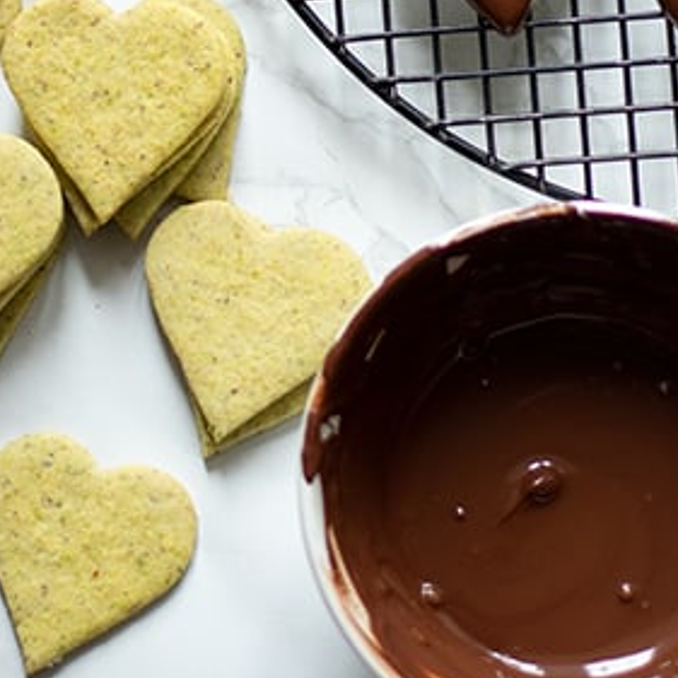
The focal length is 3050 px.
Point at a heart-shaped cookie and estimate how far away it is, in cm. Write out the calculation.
Pixel: (247, 312)
Opposite edges: (240, 208), (254, 433)
Size in the image = √((254 − 240)² + (433 − 208)²) = 225 px
Real size ≈ 5.4 cm
Depth = focal length × real size ÷ size in the image = 3050 × 5.4 ÷ 225 = 73.2 cm
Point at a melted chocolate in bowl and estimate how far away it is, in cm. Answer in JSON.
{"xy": [580, 478], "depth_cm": 69.9}
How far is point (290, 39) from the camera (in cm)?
74.5
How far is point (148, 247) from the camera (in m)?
0.738
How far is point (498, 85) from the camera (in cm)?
73.8
